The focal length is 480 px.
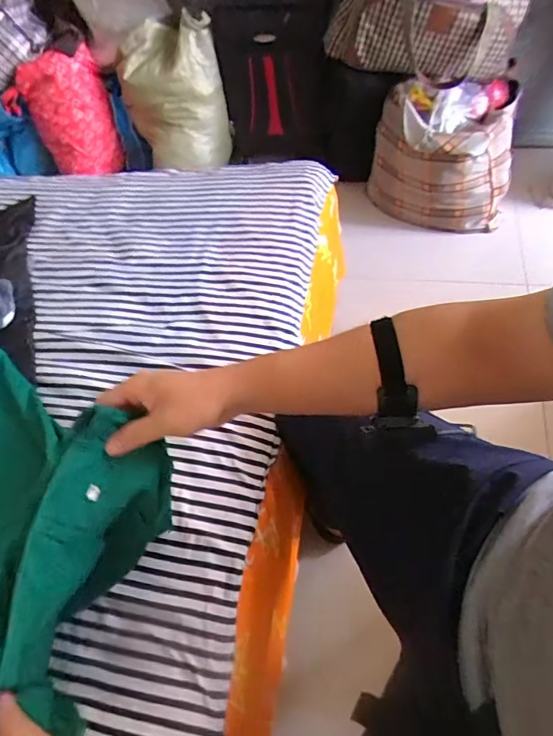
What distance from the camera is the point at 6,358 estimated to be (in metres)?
0.81

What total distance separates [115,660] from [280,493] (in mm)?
294

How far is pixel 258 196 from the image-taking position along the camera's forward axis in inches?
40.23

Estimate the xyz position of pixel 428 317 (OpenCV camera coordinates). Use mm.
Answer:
(139, -46, 436)

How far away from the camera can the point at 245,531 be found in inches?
25.37

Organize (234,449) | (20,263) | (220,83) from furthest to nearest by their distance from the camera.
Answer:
(220,83), (20,263), (234,449)

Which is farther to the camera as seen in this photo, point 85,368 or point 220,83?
point 220,83

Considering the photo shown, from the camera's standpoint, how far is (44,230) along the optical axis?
1.04 m

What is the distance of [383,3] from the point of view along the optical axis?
4.058 ft

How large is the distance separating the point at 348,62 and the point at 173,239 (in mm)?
840

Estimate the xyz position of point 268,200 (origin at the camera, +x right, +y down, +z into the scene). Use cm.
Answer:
(-1.8, -35.6, 100.9)

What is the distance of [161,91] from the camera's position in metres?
1.57

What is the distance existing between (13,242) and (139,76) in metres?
0.89

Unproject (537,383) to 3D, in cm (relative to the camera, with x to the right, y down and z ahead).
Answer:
(21.4, 1.3, 39.0)

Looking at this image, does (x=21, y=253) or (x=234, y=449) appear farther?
(x=21, y=253)

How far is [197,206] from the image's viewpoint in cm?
102.1

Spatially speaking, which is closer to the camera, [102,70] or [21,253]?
[21,253]

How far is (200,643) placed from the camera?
575mm

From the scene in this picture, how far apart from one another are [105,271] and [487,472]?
786 millimetres

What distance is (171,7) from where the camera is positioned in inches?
57.17

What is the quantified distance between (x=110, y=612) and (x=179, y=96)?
156.0cm

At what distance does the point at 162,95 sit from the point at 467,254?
1120 mm

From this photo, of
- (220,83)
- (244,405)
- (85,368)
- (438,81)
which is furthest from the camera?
(220,83)
